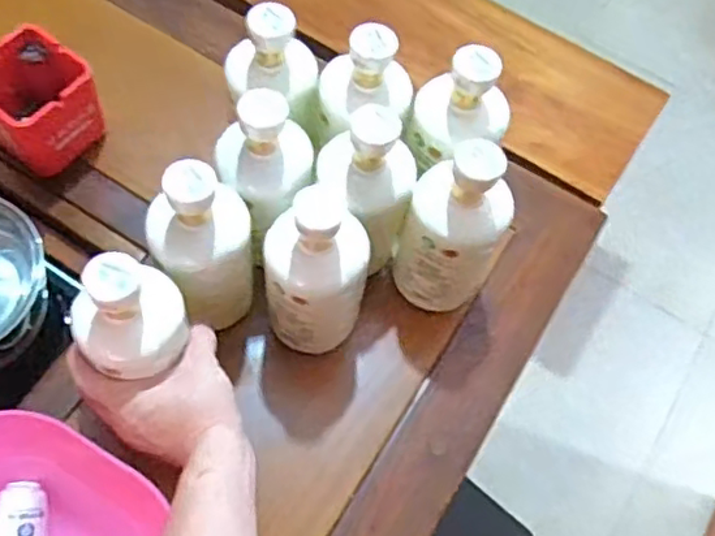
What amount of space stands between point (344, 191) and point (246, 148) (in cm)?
8.6

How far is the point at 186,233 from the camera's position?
0.56 meters

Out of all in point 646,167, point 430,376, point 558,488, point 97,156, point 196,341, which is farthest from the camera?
point 646,167

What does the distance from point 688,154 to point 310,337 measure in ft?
4.69

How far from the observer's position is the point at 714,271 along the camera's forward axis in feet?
5.51

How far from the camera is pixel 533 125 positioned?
1.27 m

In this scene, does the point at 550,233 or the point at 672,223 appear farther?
the point at 672,223

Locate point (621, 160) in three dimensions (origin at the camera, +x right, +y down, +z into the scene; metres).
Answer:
(0.442, -0.180, 1.271)

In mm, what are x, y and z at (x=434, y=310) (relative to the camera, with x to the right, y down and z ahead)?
(71, 39, 692)

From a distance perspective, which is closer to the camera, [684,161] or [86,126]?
[86,126]

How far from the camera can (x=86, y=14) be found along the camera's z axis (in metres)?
0.83

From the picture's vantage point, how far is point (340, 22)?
4.379 ft

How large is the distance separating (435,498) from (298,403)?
0.14 metres

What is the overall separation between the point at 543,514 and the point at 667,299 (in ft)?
1.90

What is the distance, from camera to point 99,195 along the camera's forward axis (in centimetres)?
73.6

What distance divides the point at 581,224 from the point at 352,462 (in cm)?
36.1

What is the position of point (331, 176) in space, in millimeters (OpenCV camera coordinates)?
(-21, -74, 596)

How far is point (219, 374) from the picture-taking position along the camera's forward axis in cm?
54.5

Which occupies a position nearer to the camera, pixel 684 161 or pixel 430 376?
pixel 430 376

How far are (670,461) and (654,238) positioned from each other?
0.50 metres

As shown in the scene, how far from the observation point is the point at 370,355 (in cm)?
68.2

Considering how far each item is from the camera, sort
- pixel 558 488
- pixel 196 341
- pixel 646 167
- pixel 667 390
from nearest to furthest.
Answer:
pixel 196 341 < pixel 558 488 < pixel 667 390 < pixel 646 167

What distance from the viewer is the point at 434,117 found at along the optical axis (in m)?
0.64
